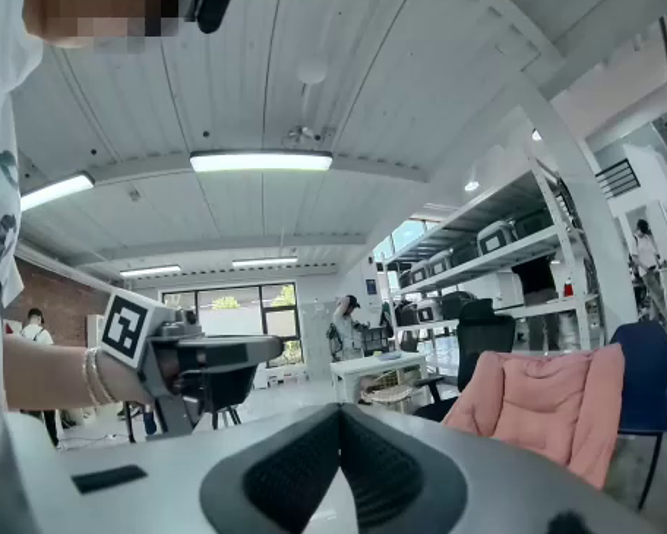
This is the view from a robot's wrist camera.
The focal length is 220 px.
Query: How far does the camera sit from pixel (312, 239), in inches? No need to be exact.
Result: ~161 in.
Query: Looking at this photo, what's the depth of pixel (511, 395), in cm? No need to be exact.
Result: ~67 cm.
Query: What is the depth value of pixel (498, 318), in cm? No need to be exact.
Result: ~115 cm.
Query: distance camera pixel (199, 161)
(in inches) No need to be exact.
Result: ~61 in.
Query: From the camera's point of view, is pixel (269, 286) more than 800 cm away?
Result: No.
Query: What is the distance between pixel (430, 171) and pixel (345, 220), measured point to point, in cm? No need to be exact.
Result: ~162 cm.
